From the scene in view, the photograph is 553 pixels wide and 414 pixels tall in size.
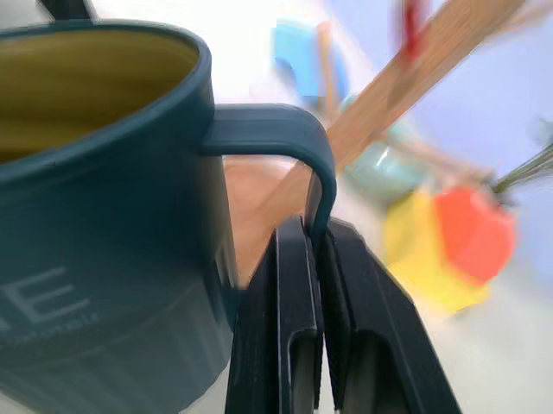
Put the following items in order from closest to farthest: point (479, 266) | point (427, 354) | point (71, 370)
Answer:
1. point (427, 354)
2. point (71, 370)
3. point (479, 266)

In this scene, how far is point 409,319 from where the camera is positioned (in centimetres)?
6.1

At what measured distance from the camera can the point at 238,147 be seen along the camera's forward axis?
0.068 metres

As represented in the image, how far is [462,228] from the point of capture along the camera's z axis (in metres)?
0.323

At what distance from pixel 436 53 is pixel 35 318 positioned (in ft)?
0.611

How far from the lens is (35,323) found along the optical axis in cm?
6.5

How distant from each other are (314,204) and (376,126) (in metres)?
0.136

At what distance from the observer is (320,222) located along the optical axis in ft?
0.254

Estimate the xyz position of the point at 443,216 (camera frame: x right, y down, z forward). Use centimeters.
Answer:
(17.0, 1.0, 33.7)

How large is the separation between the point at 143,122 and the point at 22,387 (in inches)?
2.97

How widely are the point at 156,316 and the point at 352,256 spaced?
0.048 meters

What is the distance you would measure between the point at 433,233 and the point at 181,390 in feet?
0.969

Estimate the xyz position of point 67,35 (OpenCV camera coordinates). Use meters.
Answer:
(-0.054, -0.045, 0.089)

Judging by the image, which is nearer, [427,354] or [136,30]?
[427,354]

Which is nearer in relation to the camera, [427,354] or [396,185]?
[427,354]

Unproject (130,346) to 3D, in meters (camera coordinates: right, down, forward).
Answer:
(-0.034, 0.034, 0.081)

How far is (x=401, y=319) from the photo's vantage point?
0.199 feet

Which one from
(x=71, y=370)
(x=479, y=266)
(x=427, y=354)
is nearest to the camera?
(x=427, y=354)

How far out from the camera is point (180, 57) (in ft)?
0.280

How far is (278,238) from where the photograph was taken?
81 millimetres

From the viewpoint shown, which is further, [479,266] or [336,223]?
[479,266]

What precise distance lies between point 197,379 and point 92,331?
5.3 centimetres

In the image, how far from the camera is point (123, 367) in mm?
86
